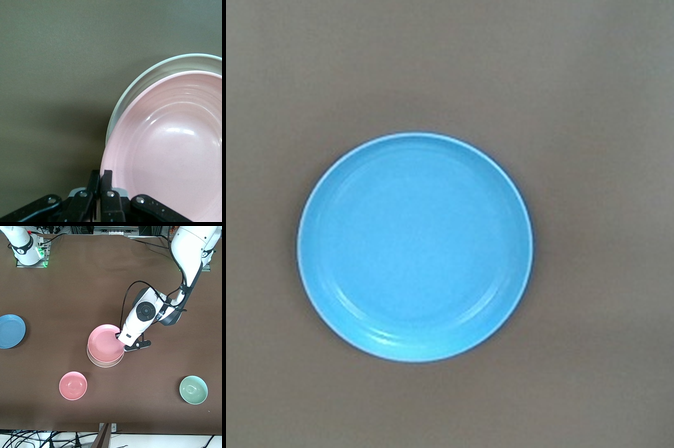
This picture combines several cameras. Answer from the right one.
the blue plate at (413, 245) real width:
199 mm
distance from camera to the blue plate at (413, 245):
553 mm
